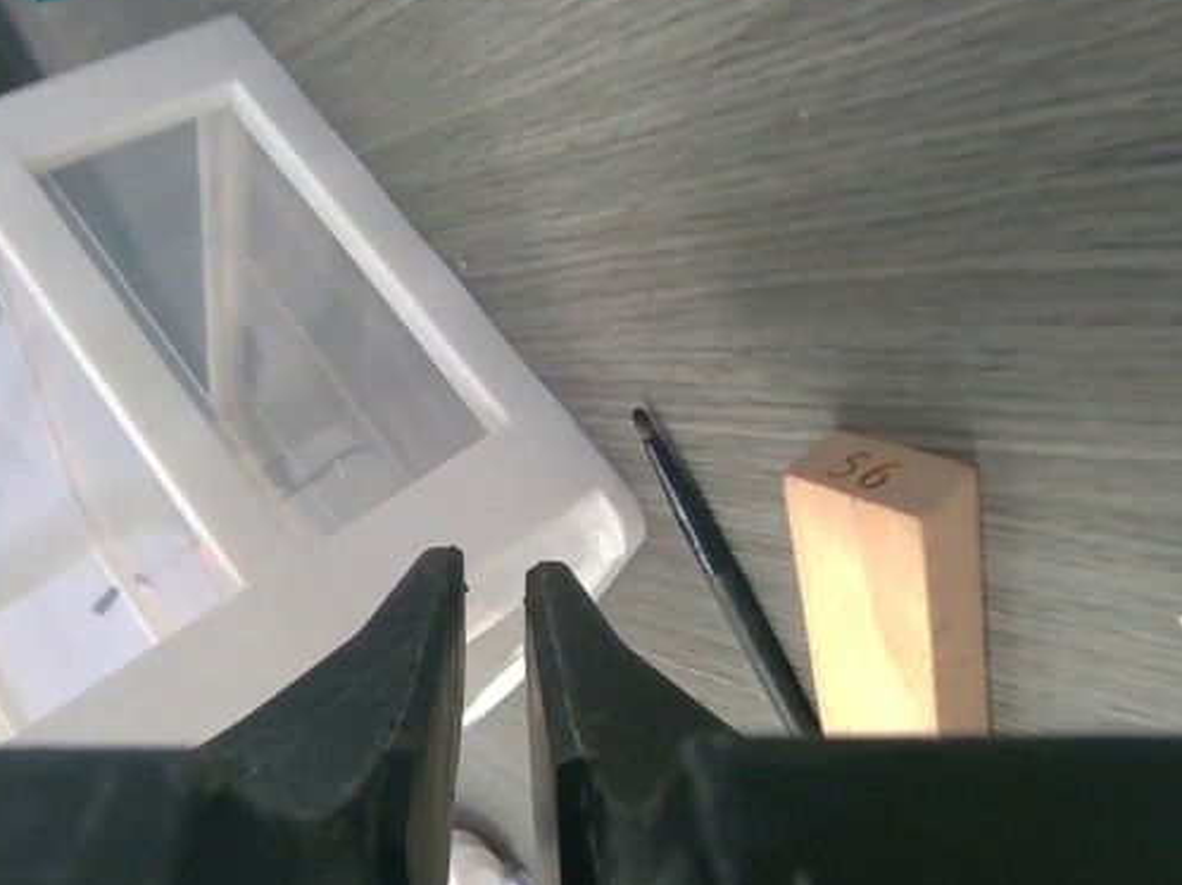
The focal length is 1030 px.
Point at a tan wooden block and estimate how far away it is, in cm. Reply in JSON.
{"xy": [883, 500], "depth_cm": 14.5}
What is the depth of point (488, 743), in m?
0.398
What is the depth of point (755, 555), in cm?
19.8
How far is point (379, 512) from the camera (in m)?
0.208
